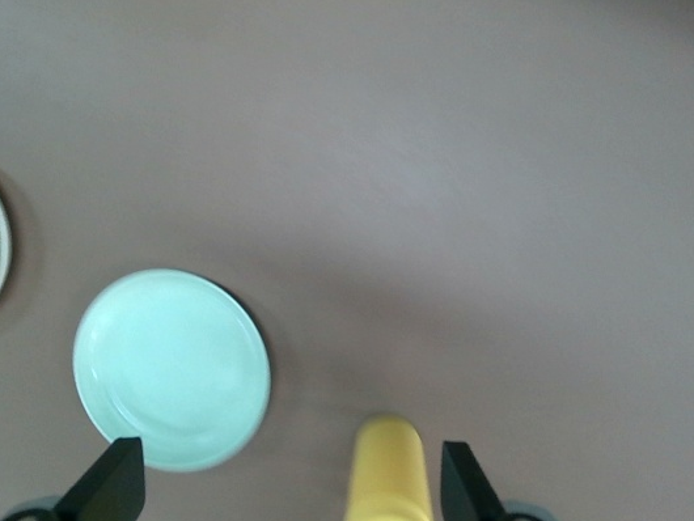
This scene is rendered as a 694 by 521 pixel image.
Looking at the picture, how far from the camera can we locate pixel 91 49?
1.606 feet

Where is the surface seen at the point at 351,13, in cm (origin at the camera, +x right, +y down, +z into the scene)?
(0.4, -22.5, 46.4)

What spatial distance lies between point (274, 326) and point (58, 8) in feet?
1.243

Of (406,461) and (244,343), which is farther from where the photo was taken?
(244,343)

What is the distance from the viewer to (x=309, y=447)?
50.2cm

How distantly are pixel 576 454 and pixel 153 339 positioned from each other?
1.388ft

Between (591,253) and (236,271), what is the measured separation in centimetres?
33.0

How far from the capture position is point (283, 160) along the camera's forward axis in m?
0.481

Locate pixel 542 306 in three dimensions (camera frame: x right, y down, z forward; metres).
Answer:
(0.179, 0.043, 0.469)

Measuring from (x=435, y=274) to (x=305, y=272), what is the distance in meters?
0.123

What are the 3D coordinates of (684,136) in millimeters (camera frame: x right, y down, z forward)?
(291, -107, 446)

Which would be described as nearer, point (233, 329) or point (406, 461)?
point (406, 461)

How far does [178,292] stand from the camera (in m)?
0.491

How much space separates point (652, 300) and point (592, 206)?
0.330 ft

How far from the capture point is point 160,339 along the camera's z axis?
19.70 inches

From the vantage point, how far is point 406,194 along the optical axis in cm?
47.3

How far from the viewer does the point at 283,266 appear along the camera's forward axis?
0.489 meters

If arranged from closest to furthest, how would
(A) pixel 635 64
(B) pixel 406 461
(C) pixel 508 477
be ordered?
(B) pixel 406 461, (A) pixel 635 64, (C) pixel 508 477

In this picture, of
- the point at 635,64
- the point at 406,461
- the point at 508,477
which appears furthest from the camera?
the point at 508,477

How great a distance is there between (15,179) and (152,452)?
12.34 inches

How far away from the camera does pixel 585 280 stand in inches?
18.24

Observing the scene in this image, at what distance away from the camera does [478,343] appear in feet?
1.565
